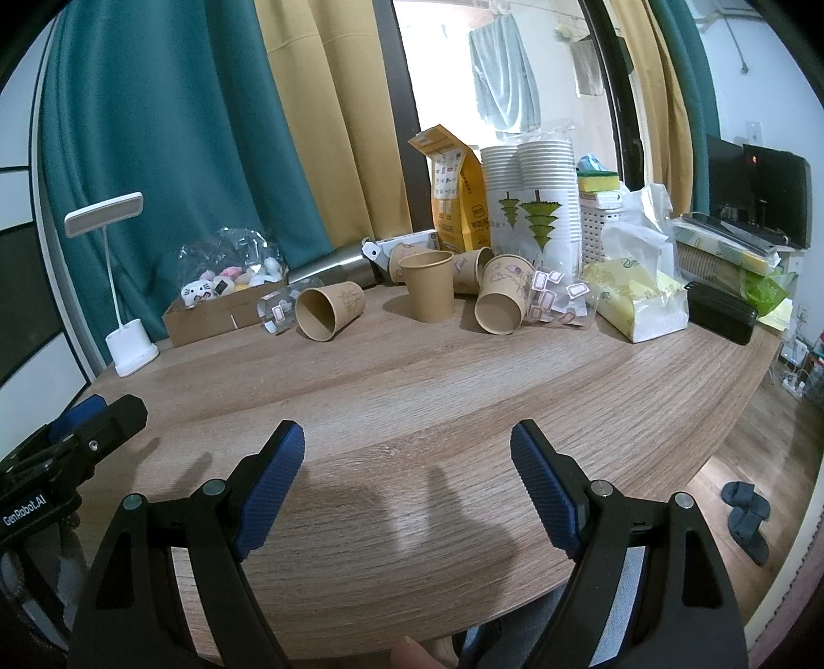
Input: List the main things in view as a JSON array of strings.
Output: ["table", "paper cups", "desk lamp", "curtains", "window", "open box of small plush toys", "clear plastic cups", "yellow bag", "stacked white cups", "tissue pack", "black case", "slippers", "gripper"]
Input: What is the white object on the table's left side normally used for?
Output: It is a desk lamp, used to light up a work area.
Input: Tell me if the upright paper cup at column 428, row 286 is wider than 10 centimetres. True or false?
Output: false
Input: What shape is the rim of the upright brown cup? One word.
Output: Round
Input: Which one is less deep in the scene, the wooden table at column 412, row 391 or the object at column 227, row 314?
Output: The wooden table is the nearer one.
